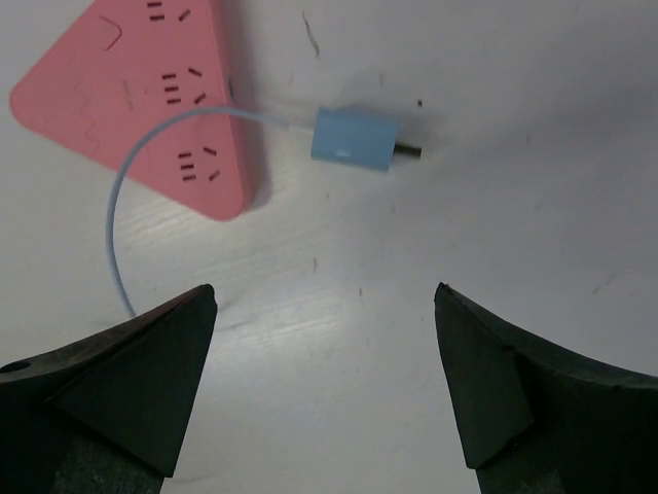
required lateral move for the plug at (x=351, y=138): right
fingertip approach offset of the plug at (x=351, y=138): 8.6 cm
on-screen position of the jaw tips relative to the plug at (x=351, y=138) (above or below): below
